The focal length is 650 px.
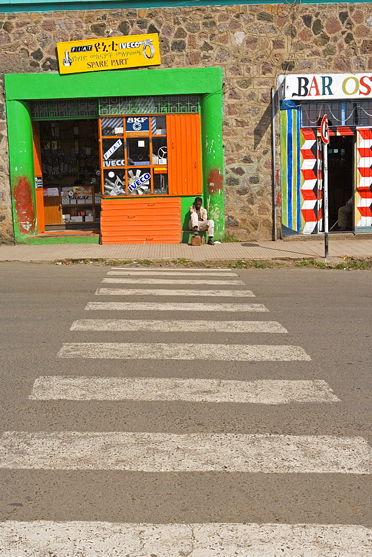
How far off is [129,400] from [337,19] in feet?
42.7

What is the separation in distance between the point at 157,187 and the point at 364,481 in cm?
1274

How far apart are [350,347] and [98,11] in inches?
454

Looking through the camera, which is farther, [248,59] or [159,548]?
[248,59]

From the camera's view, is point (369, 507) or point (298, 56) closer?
point (369, 507)

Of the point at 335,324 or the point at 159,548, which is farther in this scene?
the point at 335,324

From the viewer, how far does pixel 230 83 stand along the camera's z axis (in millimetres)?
15651

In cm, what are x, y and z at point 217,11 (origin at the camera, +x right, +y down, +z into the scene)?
(73, -628, 1540)

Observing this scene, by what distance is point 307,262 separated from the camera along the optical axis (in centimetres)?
1340

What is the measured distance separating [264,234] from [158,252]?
123 inches

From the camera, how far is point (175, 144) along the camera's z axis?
628 inches

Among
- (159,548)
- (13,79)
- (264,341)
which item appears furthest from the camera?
(13,79)

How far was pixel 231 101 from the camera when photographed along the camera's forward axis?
1572 cm

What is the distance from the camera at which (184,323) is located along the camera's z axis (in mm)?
8004

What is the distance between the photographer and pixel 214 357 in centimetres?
662

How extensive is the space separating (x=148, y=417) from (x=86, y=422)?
476 mm

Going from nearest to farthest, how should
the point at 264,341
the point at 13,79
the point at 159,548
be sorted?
the point at 159,548 → the point at 264,341 → the point at 13,79

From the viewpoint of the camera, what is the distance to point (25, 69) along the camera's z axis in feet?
50.8

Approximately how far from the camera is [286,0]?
15421 millimetres

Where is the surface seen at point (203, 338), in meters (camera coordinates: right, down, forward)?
(0.20, 0.67, 7.36)

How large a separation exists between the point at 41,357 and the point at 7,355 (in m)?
0.37

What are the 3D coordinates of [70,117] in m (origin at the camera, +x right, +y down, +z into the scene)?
(-2.84, -3.97, 16.12)

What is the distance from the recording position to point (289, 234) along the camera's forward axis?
16.2 meters
